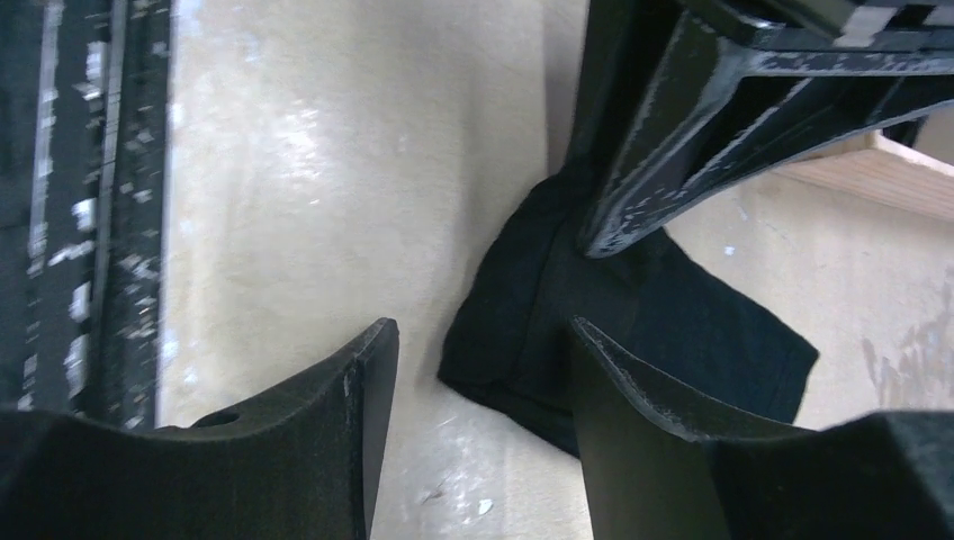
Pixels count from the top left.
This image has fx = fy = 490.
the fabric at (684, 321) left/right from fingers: Right by 85 mm
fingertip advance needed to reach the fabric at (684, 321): 32 mm
